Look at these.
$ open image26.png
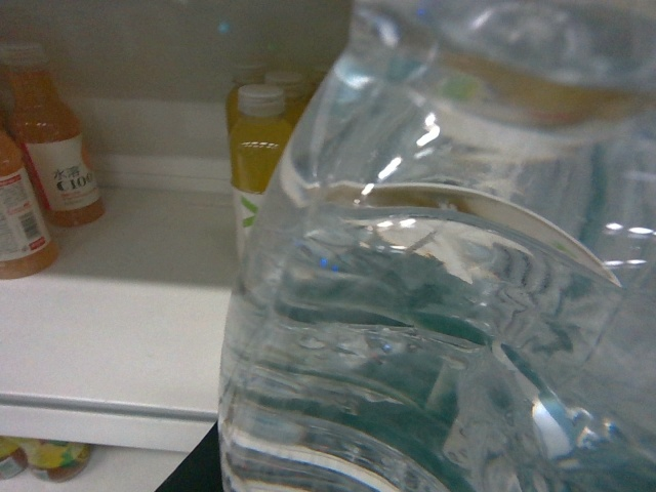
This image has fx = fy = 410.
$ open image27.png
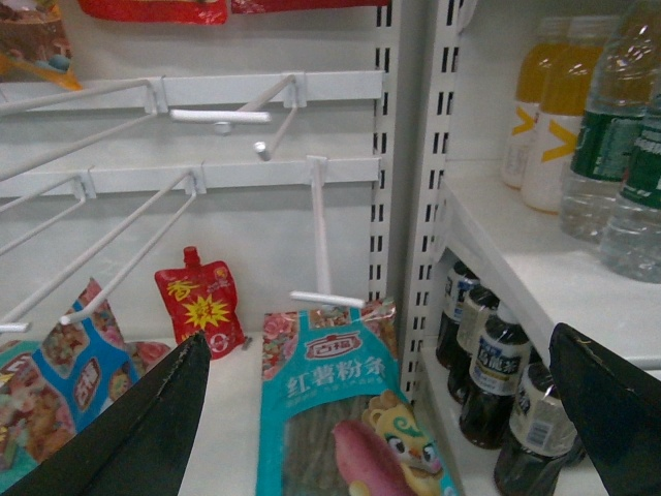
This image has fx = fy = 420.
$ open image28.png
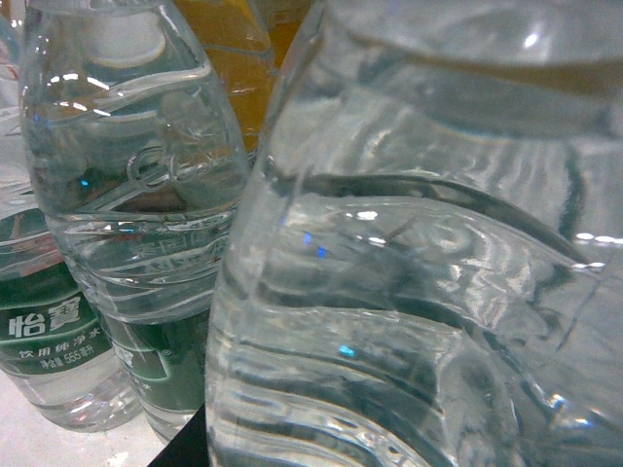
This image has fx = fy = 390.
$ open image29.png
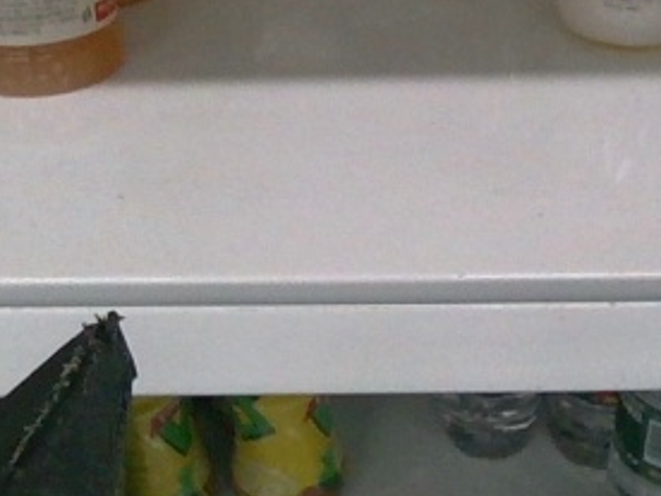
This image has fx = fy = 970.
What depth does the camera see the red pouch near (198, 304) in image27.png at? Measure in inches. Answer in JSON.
{"result_in": 21.8}

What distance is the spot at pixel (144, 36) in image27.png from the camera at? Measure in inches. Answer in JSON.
{"result_in": 16.9}

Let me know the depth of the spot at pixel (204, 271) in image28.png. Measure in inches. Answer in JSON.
{"result_in": 4.6}

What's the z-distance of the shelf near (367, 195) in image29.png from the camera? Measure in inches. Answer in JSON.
{"result_in": 12.9}

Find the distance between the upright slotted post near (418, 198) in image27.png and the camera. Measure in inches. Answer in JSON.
{"result_in": 22.4}

